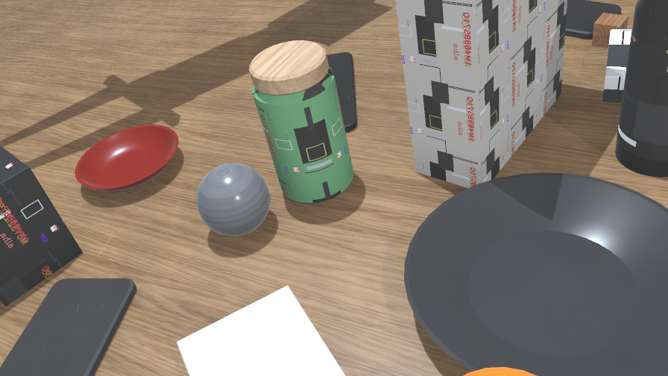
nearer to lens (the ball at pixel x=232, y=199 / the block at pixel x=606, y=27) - The ball.
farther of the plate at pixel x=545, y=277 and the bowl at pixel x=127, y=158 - The bowl.
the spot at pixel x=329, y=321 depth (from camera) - 15.8 inches.
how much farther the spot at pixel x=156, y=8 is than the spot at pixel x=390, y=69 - 10.4 inches.
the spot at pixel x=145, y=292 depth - 17.9 inches.
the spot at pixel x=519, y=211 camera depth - 17.1 inches.
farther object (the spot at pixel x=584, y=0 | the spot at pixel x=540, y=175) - The spot at pixel x=584, y=0.
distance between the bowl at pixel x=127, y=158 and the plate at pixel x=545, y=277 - 15.8 inches.
